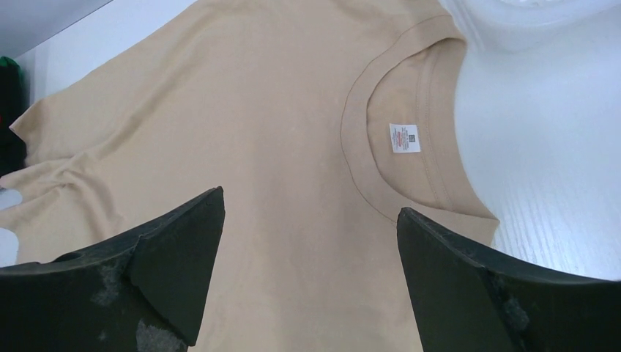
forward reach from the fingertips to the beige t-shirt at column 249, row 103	8 inches
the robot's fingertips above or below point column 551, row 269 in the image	Above
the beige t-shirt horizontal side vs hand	Left
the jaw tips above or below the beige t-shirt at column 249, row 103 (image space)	Below
